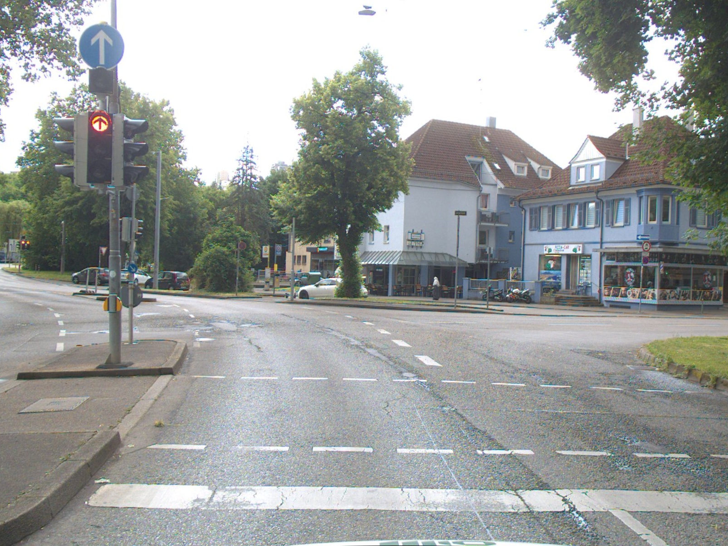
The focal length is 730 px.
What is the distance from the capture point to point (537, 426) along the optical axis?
7358mm

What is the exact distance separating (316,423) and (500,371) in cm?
510

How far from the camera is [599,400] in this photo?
30.2 feet

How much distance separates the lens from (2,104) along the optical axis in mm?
33557

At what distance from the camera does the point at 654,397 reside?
9.50 m

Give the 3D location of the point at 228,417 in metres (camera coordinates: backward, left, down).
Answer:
(-7.55, 1.38, 1.40)

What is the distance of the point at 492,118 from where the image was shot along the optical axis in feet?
218

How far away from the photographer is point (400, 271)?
61.4 m

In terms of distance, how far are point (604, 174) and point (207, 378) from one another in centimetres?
4197

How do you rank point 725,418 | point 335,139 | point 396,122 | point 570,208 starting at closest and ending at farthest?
point 725,418 < point 335,139 < point 396,122 < point 570,208

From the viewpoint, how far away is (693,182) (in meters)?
14.7

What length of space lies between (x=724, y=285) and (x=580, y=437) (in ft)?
141

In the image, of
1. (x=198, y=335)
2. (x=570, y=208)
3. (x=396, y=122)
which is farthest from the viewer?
(x=570, y=208)

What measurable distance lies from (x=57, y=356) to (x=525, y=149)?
57.7 m

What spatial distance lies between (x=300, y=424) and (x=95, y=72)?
211 inches

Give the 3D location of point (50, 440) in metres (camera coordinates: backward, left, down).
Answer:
(-5.89, 2.45, 1.25)

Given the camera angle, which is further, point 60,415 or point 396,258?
point 396,258

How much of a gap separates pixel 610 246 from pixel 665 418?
40293mm

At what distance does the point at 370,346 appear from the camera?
49.2 feet

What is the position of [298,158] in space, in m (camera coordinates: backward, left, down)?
(-38.64, 3.43, -5.70)

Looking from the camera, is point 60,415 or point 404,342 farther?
point 404,342

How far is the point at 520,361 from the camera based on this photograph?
43.4ft

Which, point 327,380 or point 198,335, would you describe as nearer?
point 327,380
